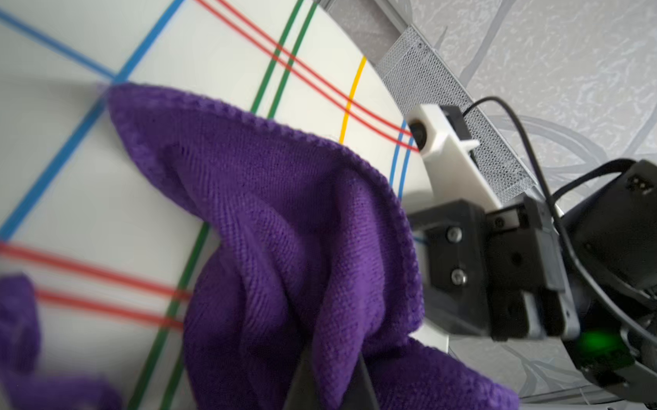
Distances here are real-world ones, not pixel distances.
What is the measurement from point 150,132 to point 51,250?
0.039 meters

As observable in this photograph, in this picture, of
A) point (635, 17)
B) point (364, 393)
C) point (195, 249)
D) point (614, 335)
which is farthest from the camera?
point (635, 17)

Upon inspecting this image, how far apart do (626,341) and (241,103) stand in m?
0.272

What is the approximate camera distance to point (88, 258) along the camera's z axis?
0.239 feet

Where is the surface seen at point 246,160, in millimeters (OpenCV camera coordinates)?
(-29, -15, 93)

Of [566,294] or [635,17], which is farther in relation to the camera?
[635,17]

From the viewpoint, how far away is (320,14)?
14.5 centimetres

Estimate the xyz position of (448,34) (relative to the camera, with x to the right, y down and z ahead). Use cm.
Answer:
(25.0, -33.3, 53.9)

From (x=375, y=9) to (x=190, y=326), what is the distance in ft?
2.275

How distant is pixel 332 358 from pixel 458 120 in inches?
7.08

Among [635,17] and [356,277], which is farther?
[635,17]

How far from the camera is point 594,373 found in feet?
0.598

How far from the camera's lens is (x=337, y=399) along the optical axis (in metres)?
0.063

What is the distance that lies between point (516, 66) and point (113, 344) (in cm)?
66.5

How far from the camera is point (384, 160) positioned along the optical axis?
150mm

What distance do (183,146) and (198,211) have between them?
2.1 cm

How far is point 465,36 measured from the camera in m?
0.527

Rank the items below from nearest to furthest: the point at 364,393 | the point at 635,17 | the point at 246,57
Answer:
the point at 364,393 → the point at 246,57 → the point at 635,17

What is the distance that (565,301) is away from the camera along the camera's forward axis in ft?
0.387

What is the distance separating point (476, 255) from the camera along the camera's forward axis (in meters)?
0.135

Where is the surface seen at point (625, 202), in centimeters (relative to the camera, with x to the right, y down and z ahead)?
(17.1, -0.1, 14.8)

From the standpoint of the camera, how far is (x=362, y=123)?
148mm

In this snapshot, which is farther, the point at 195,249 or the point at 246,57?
the point at 246,57
